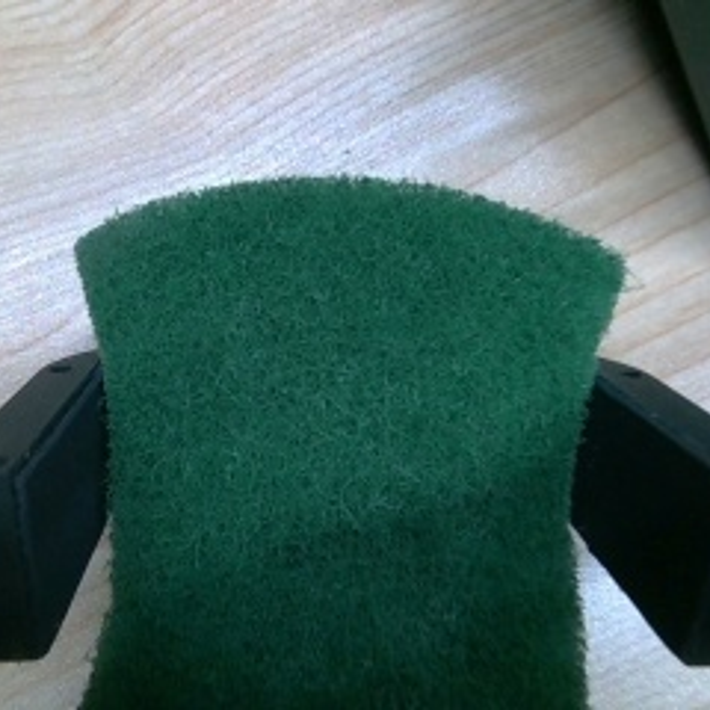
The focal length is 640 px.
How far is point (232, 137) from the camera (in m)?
0.118
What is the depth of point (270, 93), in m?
0.118
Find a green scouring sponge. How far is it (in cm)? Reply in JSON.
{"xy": [350, 323], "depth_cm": 7.6}
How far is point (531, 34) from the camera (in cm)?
11.7
